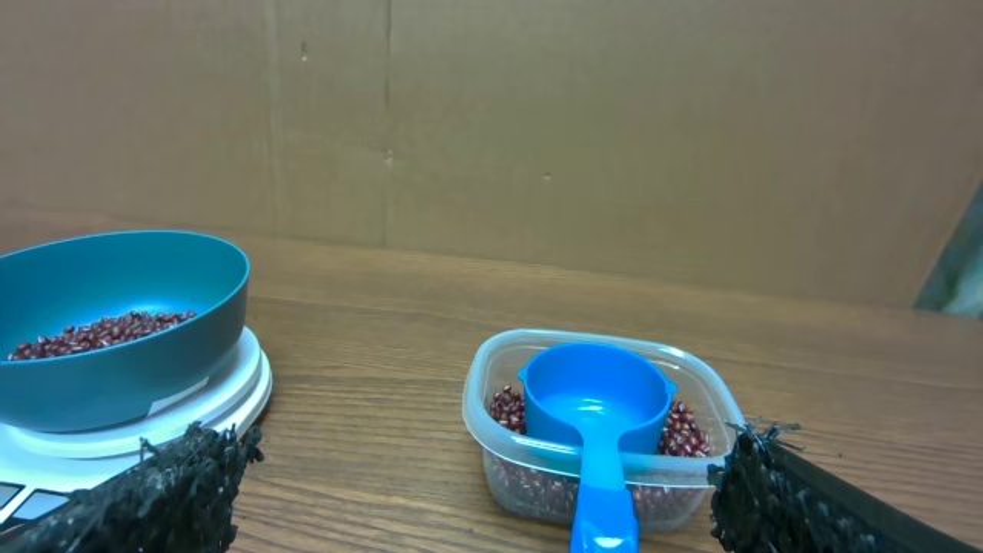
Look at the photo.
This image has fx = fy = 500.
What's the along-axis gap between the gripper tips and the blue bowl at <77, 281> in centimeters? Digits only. 25.1
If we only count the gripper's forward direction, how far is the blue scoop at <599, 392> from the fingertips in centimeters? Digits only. 20.5
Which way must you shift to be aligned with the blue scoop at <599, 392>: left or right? right
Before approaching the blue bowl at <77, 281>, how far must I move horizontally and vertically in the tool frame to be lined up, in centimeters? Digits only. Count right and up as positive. [-30.0, -8.3]
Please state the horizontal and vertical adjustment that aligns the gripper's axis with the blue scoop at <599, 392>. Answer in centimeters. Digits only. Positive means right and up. [7.6, -14.4]
